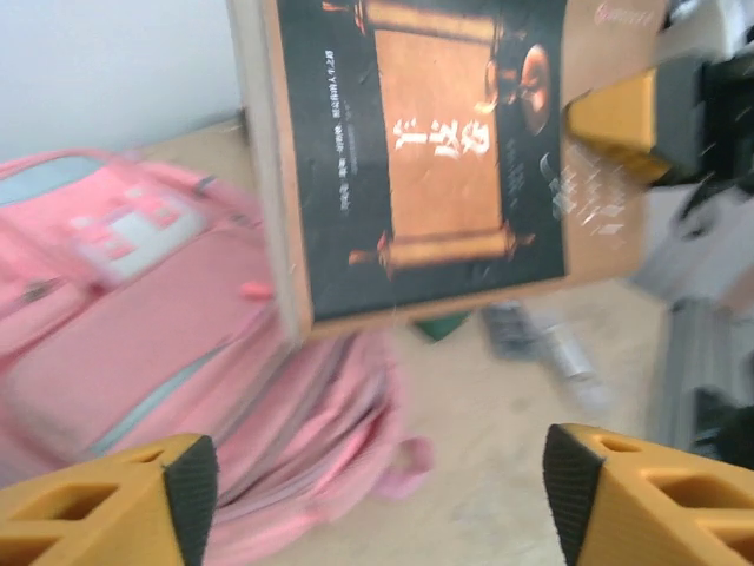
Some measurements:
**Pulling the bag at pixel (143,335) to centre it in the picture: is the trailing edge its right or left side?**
left

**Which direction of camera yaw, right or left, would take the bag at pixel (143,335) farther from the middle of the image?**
right

